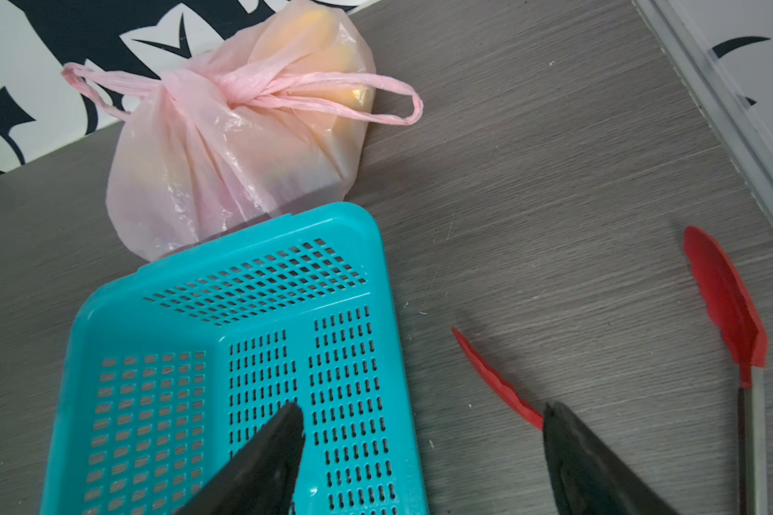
1. If I push the knot from its right side, will it move away from the centre or toward the centre of the photo?
away from the centre
2. Swinging the camera right or left: which one points it more at the knot?
left
3. If the arm jogs its gripper a bit to the left in the camera image, does that move it toward or away from the fruit at (308,27)?
toward
